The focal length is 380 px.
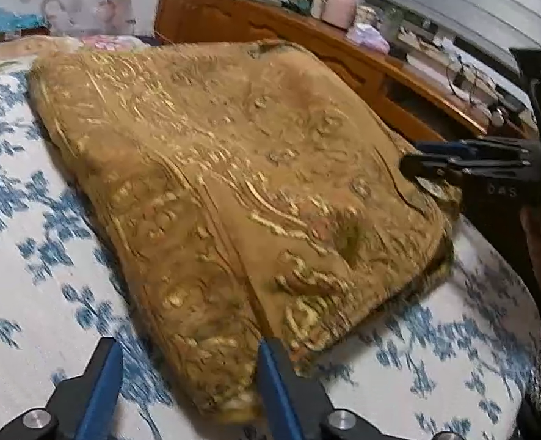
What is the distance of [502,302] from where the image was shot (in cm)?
26.9

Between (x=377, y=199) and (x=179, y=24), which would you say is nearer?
(x=377, y=199)

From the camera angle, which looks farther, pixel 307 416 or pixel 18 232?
pixel 18 232

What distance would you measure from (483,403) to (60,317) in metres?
0.23

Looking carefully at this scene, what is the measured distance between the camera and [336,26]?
5.069 ft

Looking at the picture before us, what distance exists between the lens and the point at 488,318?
0.24m

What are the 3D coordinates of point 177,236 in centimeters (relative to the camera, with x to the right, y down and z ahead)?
(-3.7, 0.7, 14.6)

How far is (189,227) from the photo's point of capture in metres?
0.15

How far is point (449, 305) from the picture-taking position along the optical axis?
0.24 meters

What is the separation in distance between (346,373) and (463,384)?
0.09 m

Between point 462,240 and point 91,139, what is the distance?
0.31 metres

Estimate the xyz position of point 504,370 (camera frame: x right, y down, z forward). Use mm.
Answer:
(167, 94, 207)

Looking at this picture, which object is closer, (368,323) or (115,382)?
(115,382)

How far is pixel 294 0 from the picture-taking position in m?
1.60

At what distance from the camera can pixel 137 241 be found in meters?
0.15

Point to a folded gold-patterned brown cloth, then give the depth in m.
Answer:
(235, 187), 0.167 m

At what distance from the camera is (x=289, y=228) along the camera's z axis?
16.2cm

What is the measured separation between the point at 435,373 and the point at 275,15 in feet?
5.09
